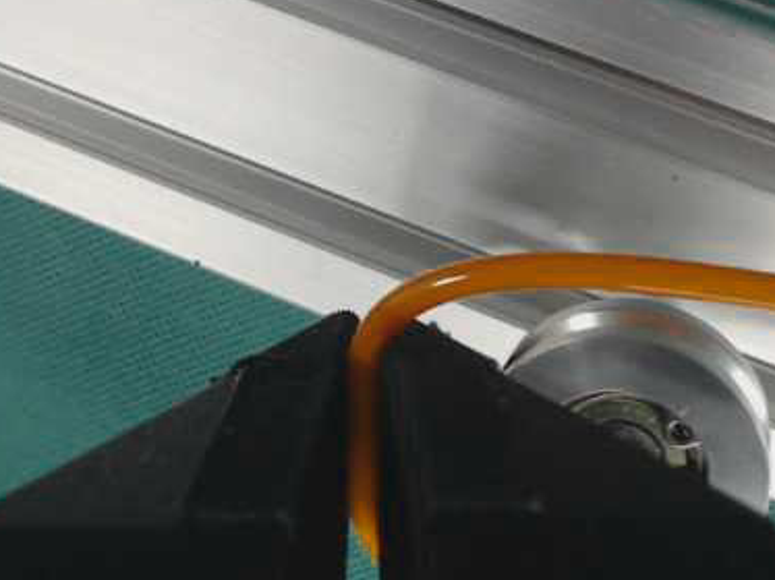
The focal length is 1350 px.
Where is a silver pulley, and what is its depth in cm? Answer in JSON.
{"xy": [647, 378], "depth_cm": 13.9}
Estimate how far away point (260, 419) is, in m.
0.112
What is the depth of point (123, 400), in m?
0.230
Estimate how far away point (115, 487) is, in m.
0.093
